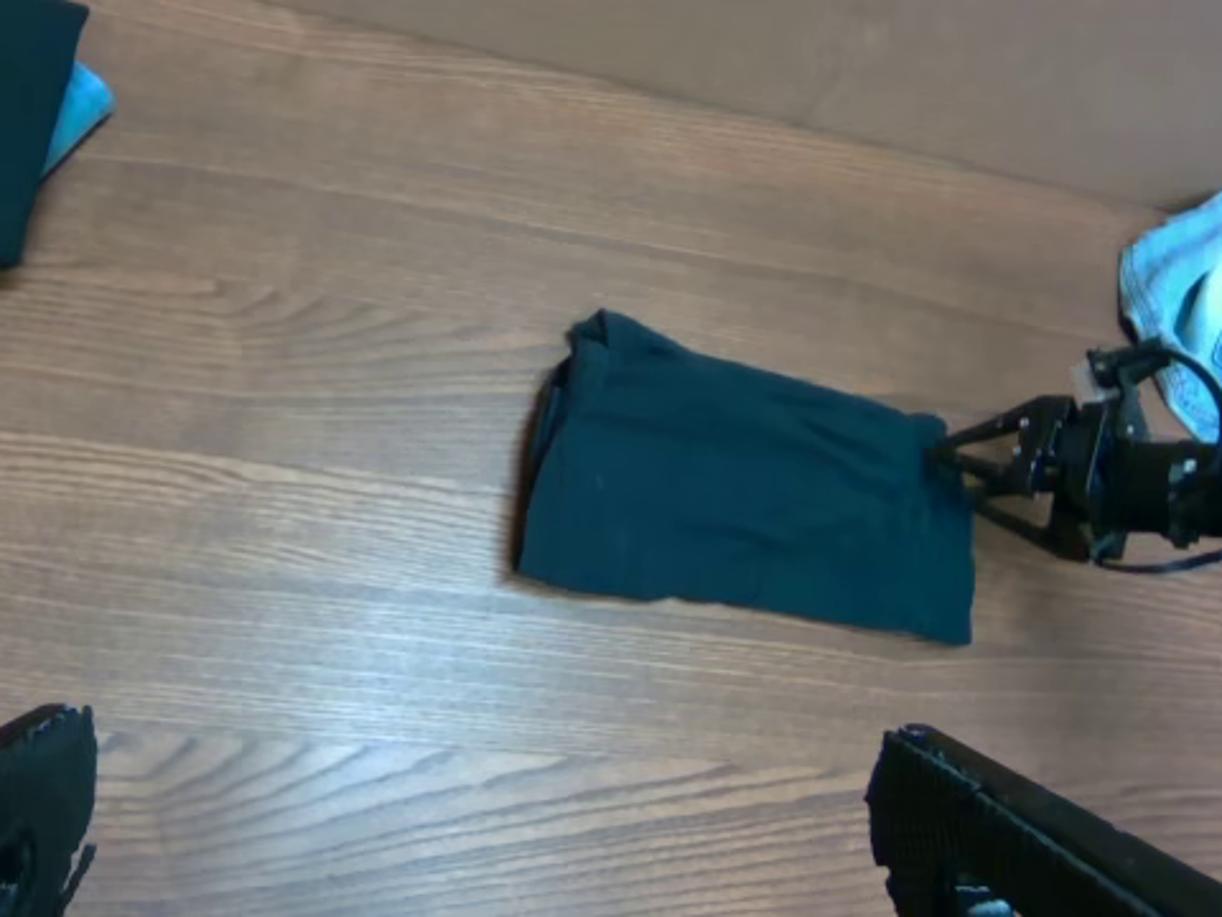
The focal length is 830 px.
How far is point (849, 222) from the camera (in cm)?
70.4
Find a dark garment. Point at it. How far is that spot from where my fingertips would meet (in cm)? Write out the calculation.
Where the fingertips would meet: at (481, 754), depth ≈ 9.5 cm
Dark garment: at (737, 487), depth ≈ 56.7 cm
Forward = object depth - fingertip depth = 56.7 - 9.5 = 47.2 cm
Right of the fingertips ≈ 17.1 cm
Down from the fingertips ≈ -1.5 cm
Straight-line distance = √(forward² + right² + down²) = √(47.2² + 17.1² + (-1.5)²) = 50.2 cm
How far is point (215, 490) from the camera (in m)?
0.495
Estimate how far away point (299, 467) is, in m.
0.512
